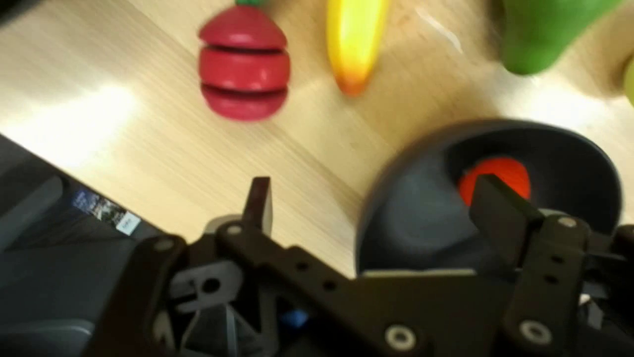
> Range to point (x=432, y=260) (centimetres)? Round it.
30 centimetres.
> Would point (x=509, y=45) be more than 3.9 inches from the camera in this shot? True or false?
True.
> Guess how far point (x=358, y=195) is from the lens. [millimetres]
283 millimetres.
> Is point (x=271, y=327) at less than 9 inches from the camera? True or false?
True.
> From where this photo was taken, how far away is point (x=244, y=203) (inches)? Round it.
11 inches.
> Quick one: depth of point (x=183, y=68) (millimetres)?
231 millimetres.
